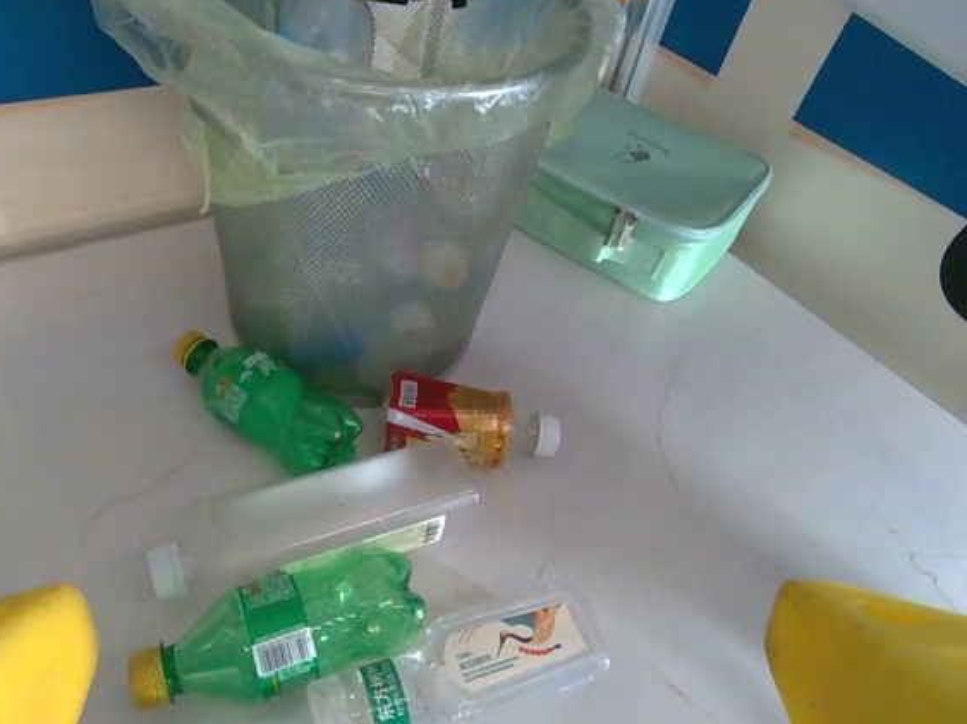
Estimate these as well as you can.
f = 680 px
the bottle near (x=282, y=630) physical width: 5.8 cm
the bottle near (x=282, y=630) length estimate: 15.4 cm
